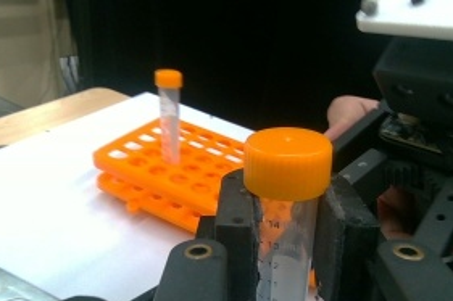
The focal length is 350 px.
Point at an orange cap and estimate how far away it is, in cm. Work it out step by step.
Pixel: (286, 164)
Opposite edges: (244, 164), (331, 164)
Apparent size = 331 − 244 = 87 px
Physical size ≈ 2.1 cm
Distance from the camera = focal length × physical size ÷ apparent size = 350 × 2.1 ÷ 87 = 8.4 cm
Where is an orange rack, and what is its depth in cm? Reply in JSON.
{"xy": [145, 160], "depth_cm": 32.8}
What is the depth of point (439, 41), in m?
0.140
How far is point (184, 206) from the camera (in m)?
0.325
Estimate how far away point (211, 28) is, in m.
1.154
